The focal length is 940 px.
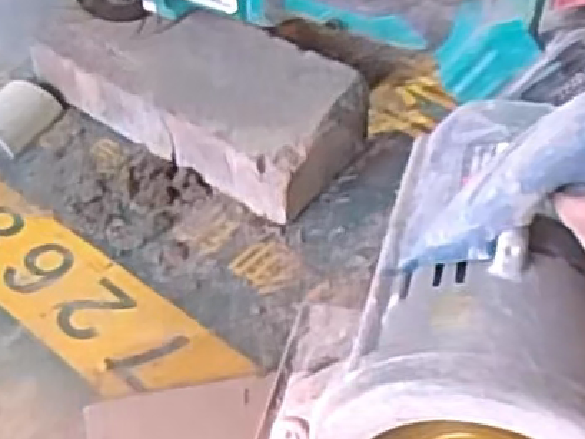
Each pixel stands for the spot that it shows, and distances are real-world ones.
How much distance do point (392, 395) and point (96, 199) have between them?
304mm

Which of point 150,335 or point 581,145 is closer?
point 581,145

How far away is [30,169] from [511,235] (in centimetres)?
35.9

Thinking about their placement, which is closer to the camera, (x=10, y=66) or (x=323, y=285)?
(x=323, y=285)

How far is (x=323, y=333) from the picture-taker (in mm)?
441

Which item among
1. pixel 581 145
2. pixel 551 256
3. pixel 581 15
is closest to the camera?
pixel 581 145

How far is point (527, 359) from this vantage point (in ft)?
1.06

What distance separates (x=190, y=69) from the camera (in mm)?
590

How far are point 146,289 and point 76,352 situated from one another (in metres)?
0.06

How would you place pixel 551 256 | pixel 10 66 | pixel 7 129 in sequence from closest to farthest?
1. pixel 551 256
2. pixel 7 129
3. pixel 10 66

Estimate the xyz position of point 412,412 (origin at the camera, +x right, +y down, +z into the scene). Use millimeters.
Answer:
(41, 66, 325)

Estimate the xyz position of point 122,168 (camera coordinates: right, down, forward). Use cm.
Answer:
(-11.0, -3.3, 59.9)

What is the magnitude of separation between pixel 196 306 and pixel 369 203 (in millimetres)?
128

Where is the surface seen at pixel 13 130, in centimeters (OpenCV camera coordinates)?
(-18.3, -5.8, 60.2)

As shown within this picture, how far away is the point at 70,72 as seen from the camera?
2.028 ft

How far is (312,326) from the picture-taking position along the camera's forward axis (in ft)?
1.46

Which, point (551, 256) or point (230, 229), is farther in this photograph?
point (230, 229)

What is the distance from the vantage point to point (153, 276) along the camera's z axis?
53.8 centimetres

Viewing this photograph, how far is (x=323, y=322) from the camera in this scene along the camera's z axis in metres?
0.45

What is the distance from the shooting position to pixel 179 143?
22.76 inches

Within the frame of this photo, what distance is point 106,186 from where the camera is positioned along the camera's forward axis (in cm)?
58.4

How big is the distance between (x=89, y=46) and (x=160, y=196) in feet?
0.39

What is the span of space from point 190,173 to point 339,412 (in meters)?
0.28
